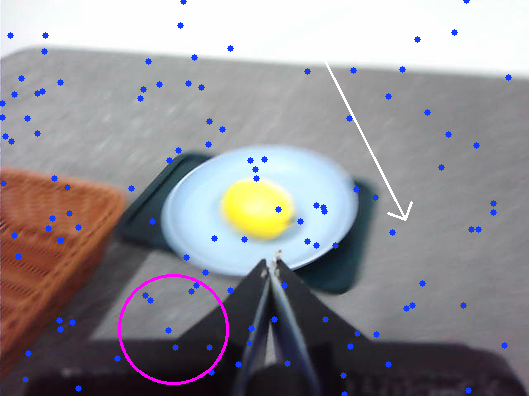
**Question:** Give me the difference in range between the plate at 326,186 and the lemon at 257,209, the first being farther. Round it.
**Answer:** 3in.

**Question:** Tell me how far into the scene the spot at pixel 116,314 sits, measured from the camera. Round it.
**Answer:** 13in.

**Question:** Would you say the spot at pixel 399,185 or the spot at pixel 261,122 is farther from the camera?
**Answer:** The spot at pixel 261,122.

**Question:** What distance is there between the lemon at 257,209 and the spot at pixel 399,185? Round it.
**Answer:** 8in.

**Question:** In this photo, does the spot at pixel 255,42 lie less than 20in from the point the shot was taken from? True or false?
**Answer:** False.

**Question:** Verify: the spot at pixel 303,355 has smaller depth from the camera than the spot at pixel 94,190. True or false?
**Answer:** True.

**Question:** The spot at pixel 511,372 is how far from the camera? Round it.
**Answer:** 2in.

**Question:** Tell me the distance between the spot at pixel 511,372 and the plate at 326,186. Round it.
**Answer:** 15in.

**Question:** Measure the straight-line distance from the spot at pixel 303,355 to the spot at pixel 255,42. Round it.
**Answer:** 30in.

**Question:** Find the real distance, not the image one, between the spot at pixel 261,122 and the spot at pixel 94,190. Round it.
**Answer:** 11in.

